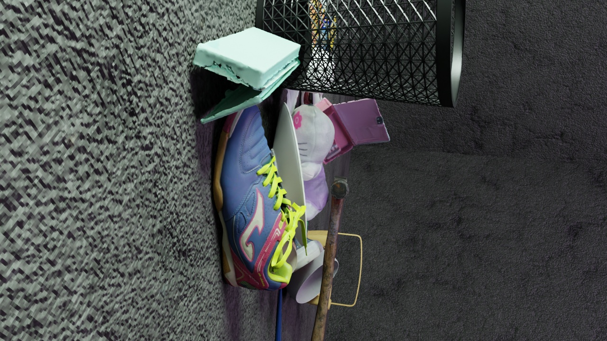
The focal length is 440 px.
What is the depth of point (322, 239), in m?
1.048
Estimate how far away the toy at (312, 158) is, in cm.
79.1
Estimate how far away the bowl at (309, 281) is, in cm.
99.7
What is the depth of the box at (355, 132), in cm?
94.6
